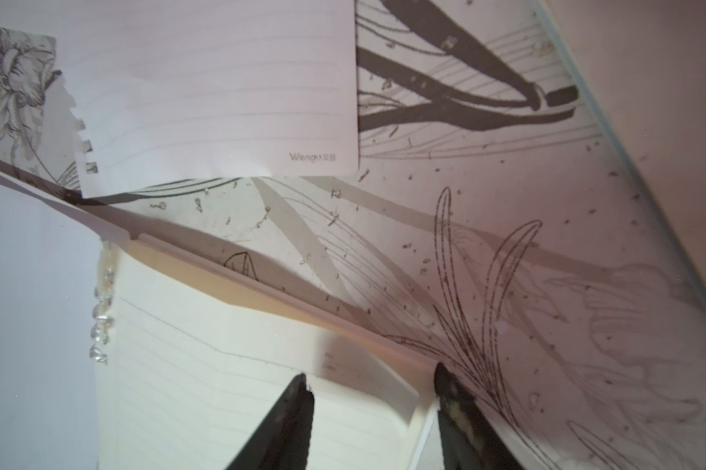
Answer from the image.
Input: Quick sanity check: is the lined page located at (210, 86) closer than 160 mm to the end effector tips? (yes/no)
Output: Yes.
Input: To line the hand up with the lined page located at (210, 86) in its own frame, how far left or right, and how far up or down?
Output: Left by 68 mm / up by 89 mm.
